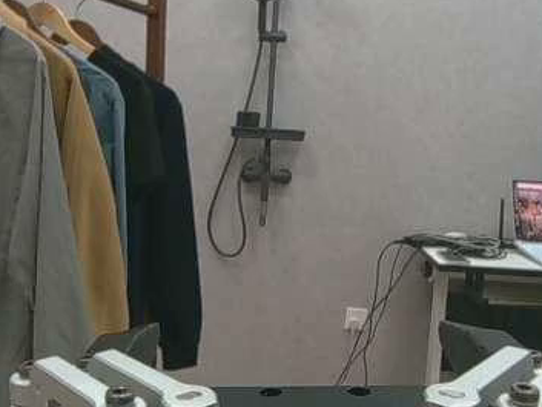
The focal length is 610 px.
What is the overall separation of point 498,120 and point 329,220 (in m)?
0.76

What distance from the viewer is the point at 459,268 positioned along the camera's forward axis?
73.45 inches

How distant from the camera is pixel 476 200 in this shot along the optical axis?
2373 millimetres

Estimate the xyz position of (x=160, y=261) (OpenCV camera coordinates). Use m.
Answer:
(-0.236, 0.125, 1.294)

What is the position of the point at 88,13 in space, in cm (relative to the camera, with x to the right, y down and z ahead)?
(-69.8, -72.8, 229.5)

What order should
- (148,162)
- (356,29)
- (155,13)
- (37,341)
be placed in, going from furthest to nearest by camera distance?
(356,29) → (155,13) → (148,162) → (37,341)

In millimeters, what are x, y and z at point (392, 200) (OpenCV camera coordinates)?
(477, -12, 2383)

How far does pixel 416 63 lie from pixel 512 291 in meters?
0.93

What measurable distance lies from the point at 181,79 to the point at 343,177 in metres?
0.74

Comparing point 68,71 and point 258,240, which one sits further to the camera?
point 258,240

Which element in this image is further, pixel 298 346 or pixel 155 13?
pixel 298 346

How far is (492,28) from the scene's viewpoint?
2.30 m

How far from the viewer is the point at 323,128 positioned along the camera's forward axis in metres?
2.36

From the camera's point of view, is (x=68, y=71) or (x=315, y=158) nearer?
(x=68, y=71)

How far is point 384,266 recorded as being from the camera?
2.40 m

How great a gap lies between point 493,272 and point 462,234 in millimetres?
525

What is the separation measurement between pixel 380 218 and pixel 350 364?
600mm

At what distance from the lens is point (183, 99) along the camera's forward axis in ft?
7.75

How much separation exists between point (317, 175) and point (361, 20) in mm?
619

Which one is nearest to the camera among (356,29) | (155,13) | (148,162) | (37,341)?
(37,341)

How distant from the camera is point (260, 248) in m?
2.42

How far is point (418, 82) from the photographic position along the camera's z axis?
2330 millimetres

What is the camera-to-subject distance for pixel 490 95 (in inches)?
91.58
